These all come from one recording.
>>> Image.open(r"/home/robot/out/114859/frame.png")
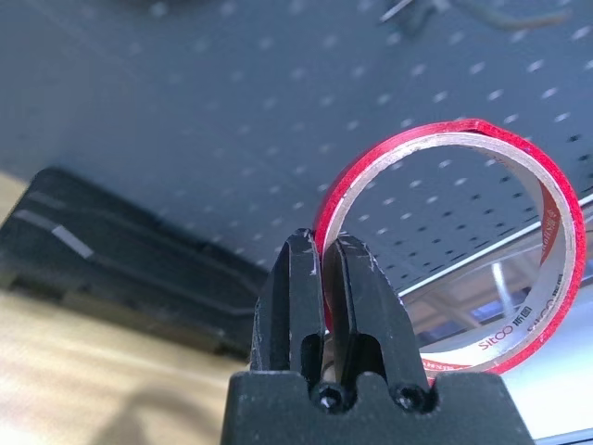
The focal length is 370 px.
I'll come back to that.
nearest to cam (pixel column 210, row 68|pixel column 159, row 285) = Pixel column 210, row 68
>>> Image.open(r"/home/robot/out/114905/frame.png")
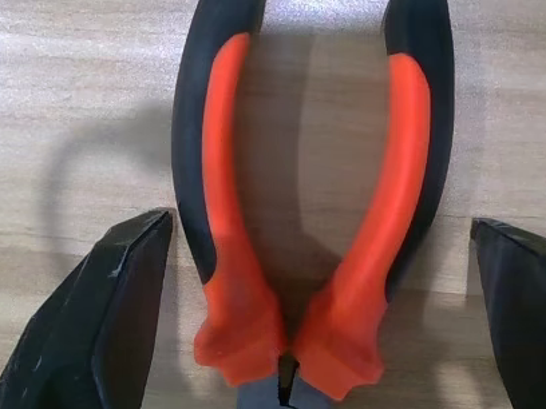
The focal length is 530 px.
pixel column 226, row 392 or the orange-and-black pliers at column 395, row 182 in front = The orange-and-black pliers at column 395, row 182
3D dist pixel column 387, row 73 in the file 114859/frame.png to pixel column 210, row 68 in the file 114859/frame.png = 0.105 m
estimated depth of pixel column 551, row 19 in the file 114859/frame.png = 0.207 m
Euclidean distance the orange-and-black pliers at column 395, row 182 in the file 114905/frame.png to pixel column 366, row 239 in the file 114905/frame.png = 0.014 m
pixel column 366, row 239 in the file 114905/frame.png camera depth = 0.112 m
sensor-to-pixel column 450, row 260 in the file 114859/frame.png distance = 0.355 m
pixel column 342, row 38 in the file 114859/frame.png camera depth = 0.205 m
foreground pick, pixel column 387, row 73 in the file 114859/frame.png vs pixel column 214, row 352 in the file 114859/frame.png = Pixel column 387, row 73 in the file 114859/frame.png
